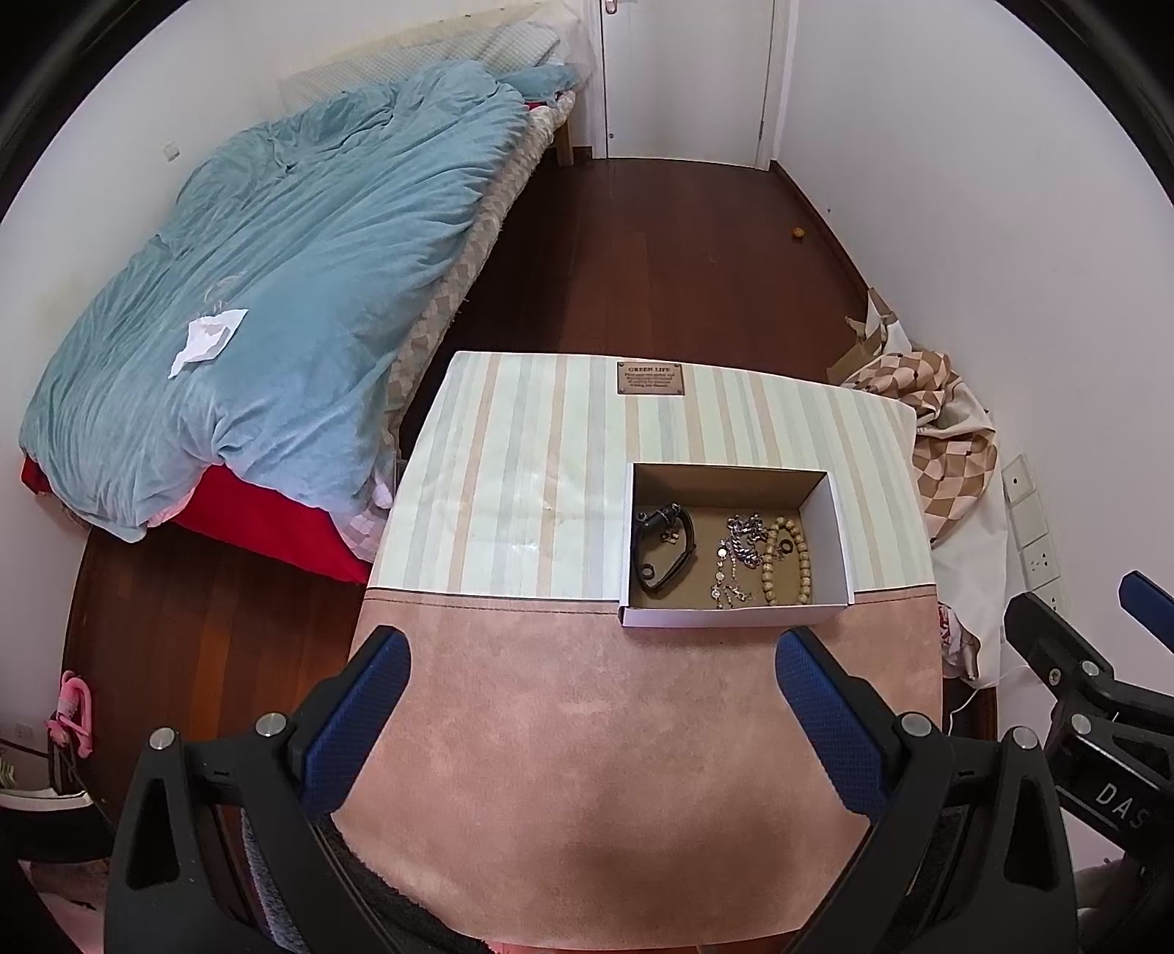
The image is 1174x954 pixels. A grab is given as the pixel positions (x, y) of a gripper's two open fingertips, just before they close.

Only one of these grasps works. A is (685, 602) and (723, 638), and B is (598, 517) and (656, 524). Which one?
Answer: B

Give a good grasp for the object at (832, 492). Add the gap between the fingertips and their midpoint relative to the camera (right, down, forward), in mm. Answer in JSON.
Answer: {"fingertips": [[746, 637], [747, 599]], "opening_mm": 31, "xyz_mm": [121, 93, 326]}

